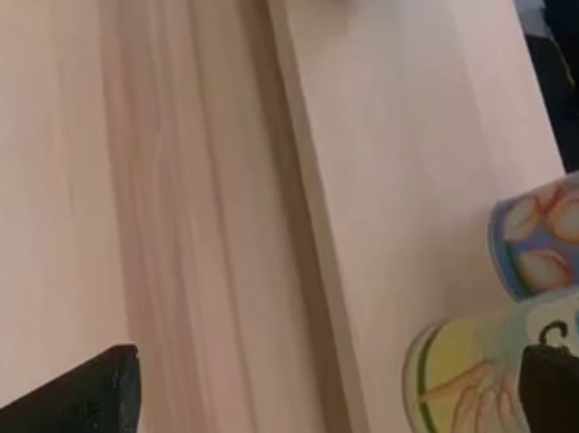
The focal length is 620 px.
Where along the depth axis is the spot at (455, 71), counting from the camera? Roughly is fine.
35 cm.
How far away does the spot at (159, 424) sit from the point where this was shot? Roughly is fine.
24 cm.
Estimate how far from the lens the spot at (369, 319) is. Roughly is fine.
26 cm.
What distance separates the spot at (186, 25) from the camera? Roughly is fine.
32 cm.
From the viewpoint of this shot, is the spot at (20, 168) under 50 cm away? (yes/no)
Yes.
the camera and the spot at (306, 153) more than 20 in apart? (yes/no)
No.
